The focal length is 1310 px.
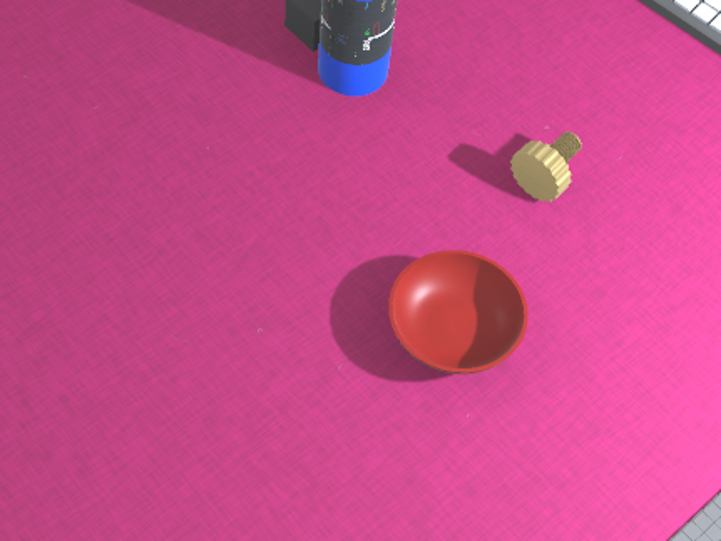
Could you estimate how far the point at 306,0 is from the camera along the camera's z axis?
1.10 metres

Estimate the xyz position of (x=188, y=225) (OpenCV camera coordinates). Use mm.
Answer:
(-134, -35, 1021)

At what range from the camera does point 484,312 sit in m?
0.99

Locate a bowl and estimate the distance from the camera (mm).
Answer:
[457, 312], 992 mm

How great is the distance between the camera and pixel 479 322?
988mm

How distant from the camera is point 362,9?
100.8cm

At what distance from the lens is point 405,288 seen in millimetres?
984

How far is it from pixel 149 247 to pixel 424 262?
21.1 cm

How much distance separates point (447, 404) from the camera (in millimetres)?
955

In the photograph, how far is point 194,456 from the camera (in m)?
0.92

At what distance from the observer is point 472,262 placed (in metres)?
0.99

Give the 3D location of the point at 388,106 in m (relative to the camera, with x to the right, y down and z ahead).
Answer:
(0.024, -0.137, 1.096)

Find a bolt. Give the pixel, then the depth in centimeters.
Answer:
(546, 166), 101.7 centimeters
